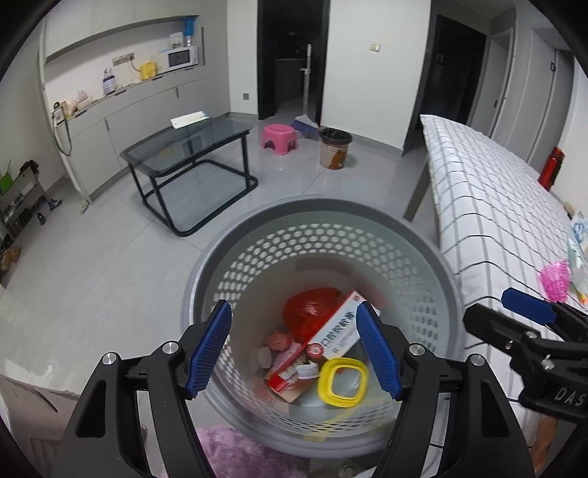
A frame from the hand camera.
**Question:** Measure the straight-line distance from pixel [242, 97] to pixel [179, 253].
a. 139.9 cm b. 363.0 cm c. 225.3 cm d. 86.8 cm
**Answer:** c

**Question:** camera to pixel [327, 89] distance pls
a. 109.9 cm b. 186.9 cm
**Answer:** b

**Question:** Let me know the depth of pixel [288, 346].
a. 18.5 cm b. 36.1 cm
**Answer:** b

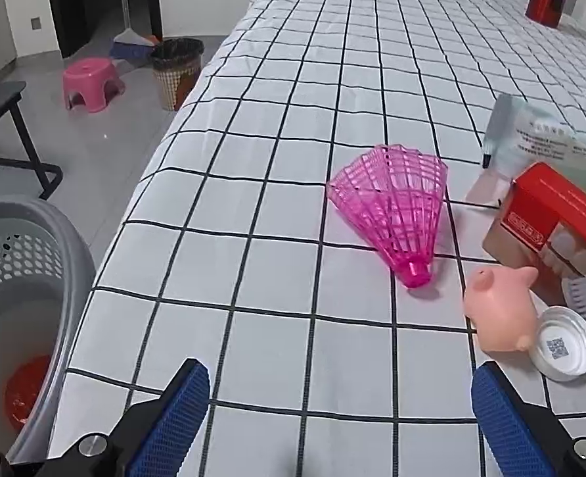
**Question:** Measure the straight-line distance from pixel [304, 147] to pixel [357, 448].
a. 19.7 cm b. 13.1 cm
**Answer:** a

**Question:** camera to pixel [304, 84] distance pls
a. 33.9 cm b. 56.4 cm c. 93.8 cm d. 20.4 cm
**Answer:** a

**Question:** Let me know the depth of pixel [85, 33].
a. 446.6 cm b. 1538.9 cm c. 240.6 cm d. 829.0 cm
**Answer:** c

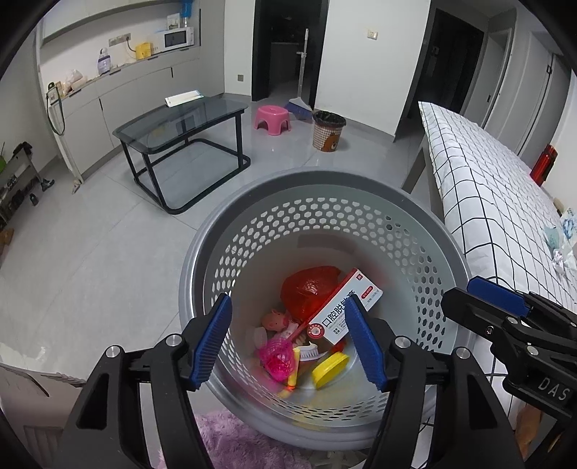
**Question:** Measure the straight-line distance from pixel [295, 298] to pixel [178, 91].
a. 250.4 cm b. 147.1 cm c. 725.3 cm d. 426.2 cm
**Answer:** a

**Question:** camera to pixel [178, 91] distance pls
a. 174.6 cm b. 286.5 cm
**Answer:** a

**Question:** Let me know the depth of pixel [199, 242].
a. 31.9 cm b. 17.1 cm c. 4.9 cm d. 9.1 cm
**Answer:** b

